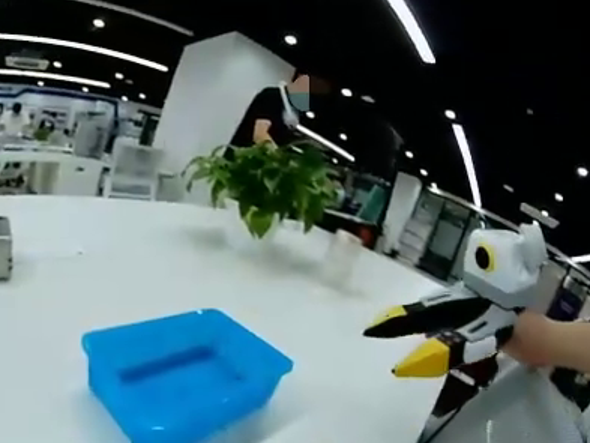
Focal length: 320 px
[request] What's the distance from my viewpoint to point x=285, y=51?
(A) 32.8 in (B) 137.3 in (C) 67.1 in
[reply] B
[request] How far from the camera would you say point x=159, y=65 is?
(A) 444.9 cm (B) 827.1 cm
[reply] A
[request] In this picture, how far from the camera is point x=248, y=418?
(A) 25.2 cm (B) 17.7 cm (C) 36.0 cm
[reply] A
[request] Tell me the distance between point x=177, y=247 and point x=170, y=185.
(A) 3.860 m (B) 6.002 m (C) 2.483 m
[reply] C
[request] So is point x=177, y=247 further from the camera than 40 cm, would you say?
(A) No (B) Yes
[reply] B
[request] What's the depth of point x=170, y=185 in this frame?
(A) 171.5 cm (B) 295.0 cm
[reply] B
